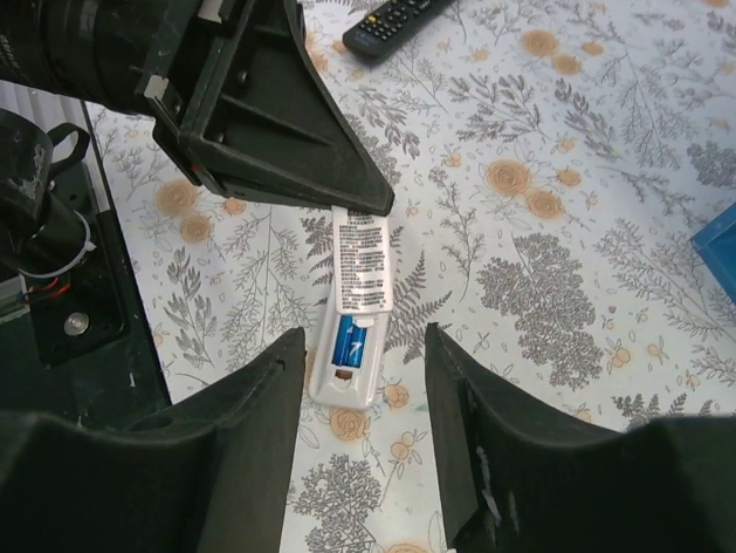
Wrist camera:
Measured from the camera, the point at (463, 192) sits behind the point at (268, 184) by 0.22 meters.
Going straight from the point at (377, 526) to the point at (335, 181) covers 0.24 meters.
The 3D distance between the point at (268, 184) and the point at (212, 496) comes to 0.15 meters.
The camera is separated from the point at (21, 340) by 0.37 meters.
The depth at the point at (335, 181) is 0.19 meters.
Looking at the point at (377, 526) and the point at (212, 496), the one further back is the point at (377, 526).
The direct distance between the point at (463, 192) and the point at (21, 340) works out to 0.39 meters.
Seen from the camera, the point at (76, 273) lies at a depth of 0.39 meters.
